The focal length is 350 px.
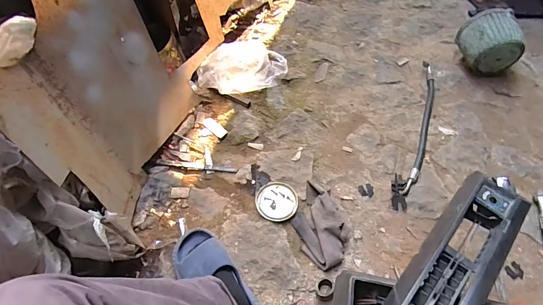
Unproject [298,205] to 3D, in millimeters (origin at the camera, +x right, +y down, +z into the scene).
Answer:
(70, 136, 891)

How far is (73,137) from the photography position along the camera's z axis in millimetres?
684

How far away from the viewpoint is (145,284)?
52.0 centimetres

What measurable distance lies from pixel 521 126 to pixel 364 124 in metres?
0.480

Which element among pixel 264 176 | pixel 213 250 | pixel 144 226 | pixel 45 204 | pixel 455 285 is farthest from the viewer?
pixel 264 176

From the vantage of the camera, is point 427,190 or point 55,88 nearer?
point 55,88

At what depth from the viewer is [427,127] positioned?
102.7cm

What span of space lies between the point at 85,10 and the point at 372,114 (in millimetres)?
787

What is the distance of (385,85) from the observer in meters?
1.105

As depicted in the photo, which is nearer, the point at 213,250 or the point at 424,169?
the point at 213,250

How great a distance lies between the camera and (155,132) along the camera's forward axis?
931 mm

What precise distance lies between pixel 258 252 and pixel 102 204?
358 mm

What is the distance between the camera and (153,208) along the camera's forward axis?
88.3 cm

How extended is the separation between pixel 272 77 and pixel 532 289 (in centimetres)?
87.4

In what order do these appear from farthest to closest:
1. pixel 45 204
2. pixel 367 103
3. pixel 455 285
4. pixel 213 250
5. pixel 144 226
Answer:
pixel 367 103, pixel 144 226, pixel 213 250, pixel 45 204, pixel 455 285

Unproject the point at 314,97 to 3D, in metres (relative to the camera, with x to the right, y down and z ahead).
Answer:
(0.133, -0.171, 1.091)

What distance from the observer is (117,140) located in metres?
0.810

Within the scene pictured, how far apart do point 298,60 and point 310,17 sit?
22.2cm

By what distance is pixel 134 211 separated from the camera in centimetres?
86.0

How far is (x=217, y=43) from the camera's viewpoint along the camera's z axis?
1.099 metres

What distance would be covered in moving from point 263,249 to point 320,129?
1.302ft

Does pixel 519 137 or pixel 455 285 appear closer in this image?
pixel 455 285

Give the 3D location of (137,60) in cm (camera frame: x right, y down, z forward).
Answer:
(-32.3, -22.0, 83.5)
